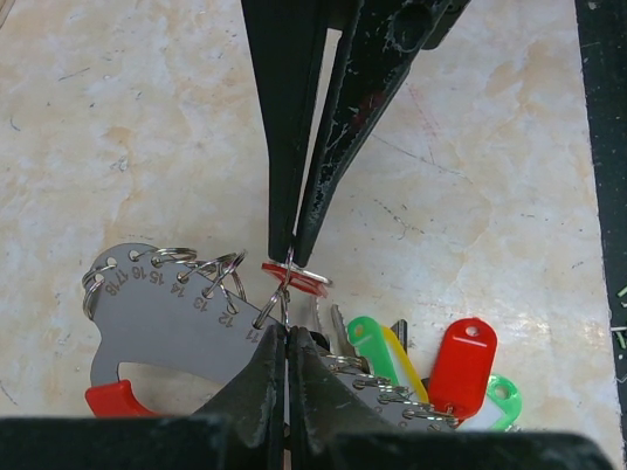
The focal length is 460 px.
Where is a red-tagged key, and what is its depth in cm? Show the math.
Location: (459, 380)
Edges: (436, 358), (489, 375)
Size in the image = √((489 - 436)² + (375 - 358)²) = 56 px
True size ≈ 2.2 cm
Depth = focal length × true size / size in the image = 460 × 2.2 / 56 = 18.1 cm
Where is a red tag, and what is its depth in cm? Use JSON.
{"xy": [310, 283], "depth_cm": 16.0}
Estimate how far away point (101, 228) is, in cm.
26.6
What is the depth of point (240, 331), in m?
0.155
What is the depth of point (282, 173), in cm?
12.2
